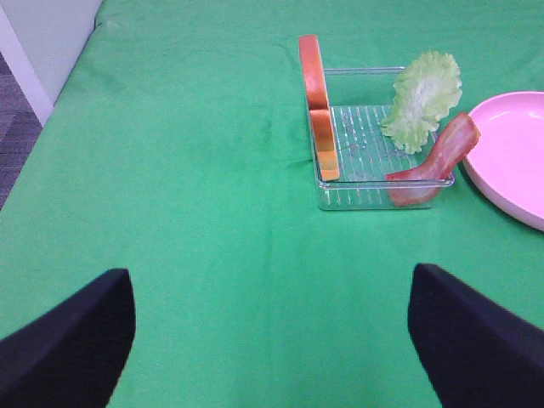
Prompt: I'm teleoperating. How do I nudge the gripper in its own frame to get to the lettuce?
Response: 18.0 centimetres to the right, then 0.8 centimetres up, then 37.3 centimetres forward

Prompt: Robot, how far are your fingertips from the plate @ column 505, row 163?
Response: Approx. 43.7 centimetres

